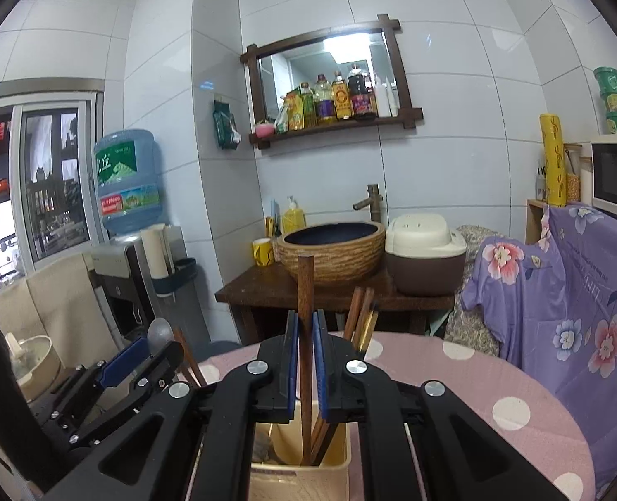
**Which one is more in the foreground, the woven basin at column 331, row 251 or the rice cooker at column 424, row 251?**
The rice cooker.

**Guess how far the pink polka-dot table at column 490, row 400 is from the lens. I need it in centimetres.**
26.7 centimetres.

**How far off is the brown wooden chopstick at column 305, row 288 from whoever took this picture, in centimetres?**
12.1 centimetres.

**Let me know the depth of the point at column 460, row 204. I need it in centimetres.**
93.1 centimetres.

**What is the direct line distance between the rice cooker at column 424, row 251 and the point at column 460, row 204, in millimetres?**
550 millimetres.

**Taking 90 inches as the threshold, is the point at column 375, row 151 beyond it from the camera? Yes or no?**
No.

